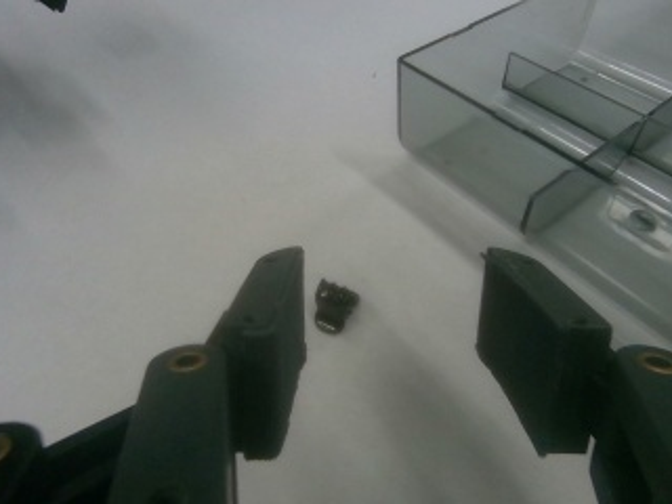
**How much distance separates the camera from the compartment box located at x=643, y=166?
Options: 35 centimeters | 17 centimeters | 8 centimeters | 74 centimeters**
17 centimeters

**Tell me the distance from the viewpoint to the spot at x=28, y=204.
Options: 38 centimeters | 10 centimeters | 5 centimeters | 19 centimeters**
19 centimeters

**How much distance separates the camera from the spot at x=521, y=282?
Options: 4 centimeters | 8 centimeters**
8 centimeters

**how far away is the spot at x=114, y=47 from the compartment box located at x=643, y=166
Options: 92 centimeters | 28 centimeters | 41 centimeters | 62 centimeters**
28 centimeters

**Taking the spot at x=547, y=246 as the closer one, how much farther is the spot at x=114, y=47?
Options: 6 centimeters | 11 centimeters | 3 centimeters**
11 centimeters

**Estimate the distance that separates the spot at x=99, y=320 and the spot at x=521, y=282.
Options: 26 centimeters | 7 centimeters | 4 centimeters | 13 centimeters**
13 centimeters

